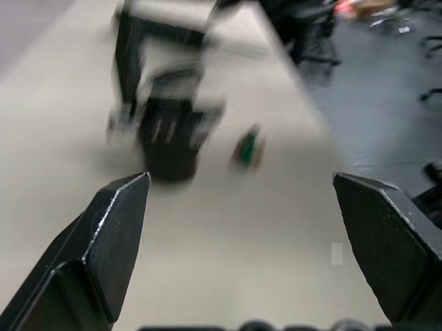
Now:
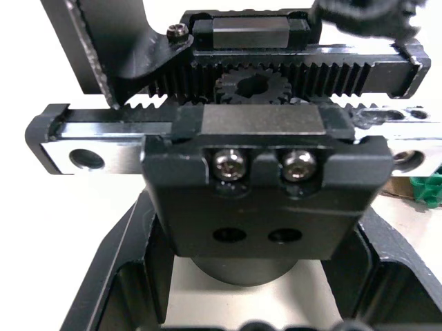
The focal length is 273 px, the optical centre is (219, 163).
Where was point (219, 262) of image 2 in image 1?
[157, 167]
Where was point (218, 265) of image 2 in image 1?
[157, 169]
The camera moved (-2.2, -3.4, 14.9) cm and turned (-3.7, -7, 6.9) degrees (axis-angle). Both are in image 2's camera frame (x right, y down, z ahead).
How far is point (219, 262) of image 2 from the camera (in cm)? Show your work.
Match in image 1: (157, 167)
Lens distortion: small
With the camera's turn undone = (157, 167) rotated by (3.7, 7, -6.9) degrees = (191, 155)
Parallax in y = 155 − 262 = -107 px
Pixels from centre = 155 − 163 = -8 px
Depth = (focal length × move down − pixels from centre × move ahead) / parallax = (273 × (-3.4) − (-8) × 14.9) / (-107) = (-928.2 − (-119.2)) / (-107) = -809 / (-107) = 7.6 cm
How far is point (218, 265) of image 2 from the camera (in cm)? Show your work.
Match in image 1: (157, 169)
Lens distortion: small
With the camera's turn undone = (157, 169) rotated by (3.7, 7, -6.9) degrees = (191, 157)
Parallax in y = 157 − 265 = -108 px
Pixels from centre = 157 − 163 = -6 px
Depth = (focal length × move down − pixels from centre × move ahead) / parallax = (273 × (-3.4) − (-6) × 14.9) / (-108) = (-928.2 − (-89.4)) / (-108) = -838.8 / (-108) = 7.8 cm
